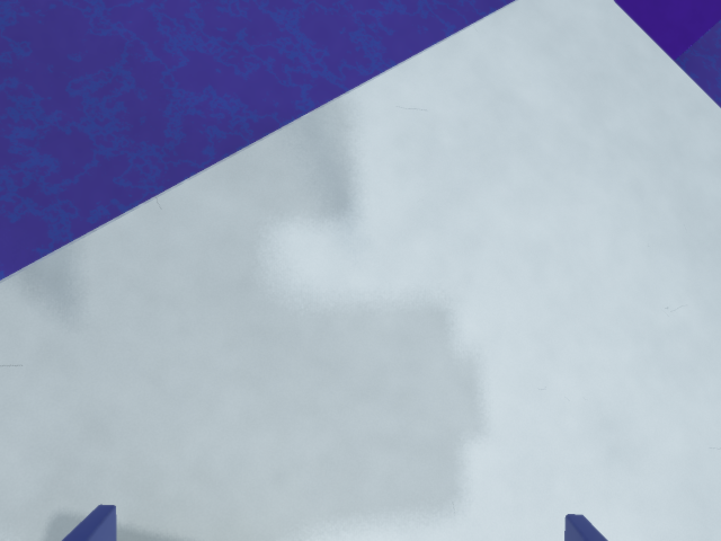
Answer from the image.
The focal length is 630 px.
What distance is the surface at [148, 347] from the camera at? 25.7 cm.
How long would a straight line from the surface at [55, 90] to the surface at [504, 25] be? 82.3 cm.
Estimate the extra distance from the camera to the surface at [55, 90] compared with the surface at [504, 25]. 56.2 cm.
How far back from the lens is the surface at [597, 115]? 43.0 cm.
So which is further, the surface at [559, 115] or the surface at [252, 512]? The surface at [559, 115].
What depth does the camera see the surface at [287, 420] at? 26.5 cm.
How much distance lies between the surface at [597, 115] and the surface at [252, 512], point to point? 33.9 cm.
